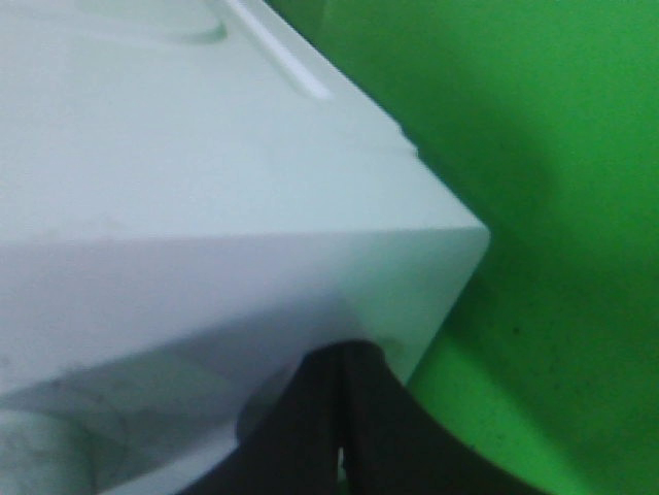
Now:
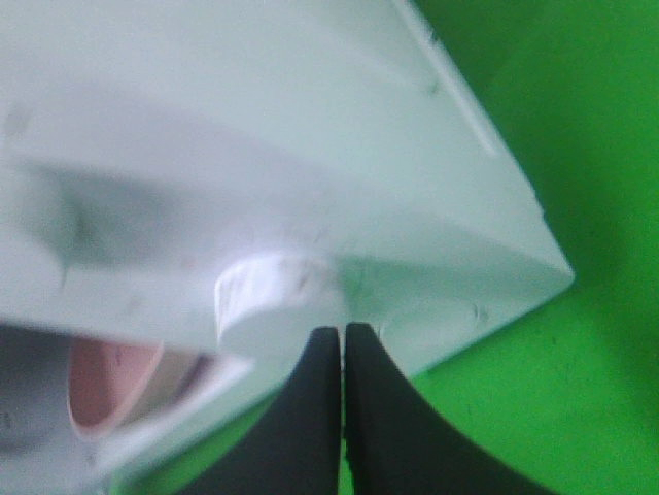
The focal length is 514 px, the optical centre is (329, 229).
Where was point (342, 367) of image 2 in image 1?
on the gripper
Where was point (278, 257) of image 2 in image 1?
out of view
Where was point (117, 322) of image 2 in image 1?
out of view
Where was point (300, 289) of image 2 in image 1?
out of view
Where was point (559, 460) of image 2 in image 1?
out of view
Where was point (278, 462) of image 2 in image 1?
on the gripper
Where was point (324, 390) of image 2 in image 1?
on the gripper
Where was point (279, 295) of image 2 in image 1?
out of view
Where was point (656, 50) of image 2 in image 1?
out of view
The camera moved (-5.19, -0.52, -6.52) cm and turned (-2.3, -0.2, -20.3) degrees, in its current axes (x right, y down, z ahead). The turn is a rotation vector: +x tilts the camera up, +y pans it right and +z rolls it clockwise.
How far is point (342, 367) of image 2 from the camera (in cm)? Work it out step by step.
Match in image 1: it moves with the camera, so can't triangulate
Estimated depth ≈ 10.4 cm
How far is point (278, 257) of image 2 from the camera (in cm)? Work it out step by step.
Match in image 1: out of view, so can't triangulate
Estimated depth ≈ 12.9 cm
